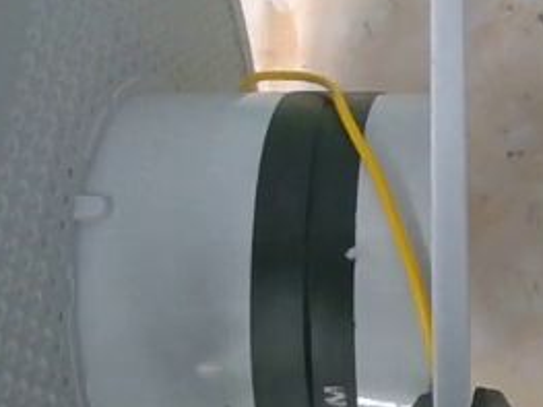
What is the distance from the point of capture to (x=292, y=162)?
156mm

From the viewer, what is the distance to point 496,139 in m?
0.272

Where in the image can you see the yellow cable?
(393, 222)

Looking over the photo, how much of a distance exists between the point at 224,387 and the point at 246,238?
0.081 ft

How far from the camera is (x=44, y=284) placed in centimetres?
14.1

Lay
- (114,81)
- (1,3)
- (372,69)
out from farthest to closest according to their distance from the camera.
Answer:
(372,69)
(114,81)
(1,3)

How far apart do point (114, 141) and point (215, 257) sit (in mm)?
27

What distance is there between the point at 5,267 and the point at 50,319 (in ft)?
0.045

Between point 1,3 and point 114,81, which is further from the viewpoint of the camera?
point 114,81

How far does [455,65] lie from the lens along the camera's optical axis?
0.099 m

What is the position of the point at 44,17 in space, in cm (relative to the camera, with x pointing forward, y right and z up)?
(14.4, -3.2, 2.7)

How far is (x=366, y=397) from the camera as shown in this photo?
148 millimetres

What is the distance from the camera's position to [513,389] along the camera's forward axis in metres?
0.275

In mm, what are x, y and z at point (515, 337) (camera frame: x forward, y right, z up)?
(273, 77, -42)

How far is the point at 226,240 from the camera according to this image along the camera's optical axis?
0.151 m

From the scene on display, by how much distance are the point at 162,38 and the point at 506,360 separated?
0.154m

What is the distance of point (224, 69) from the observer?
0.215 meters
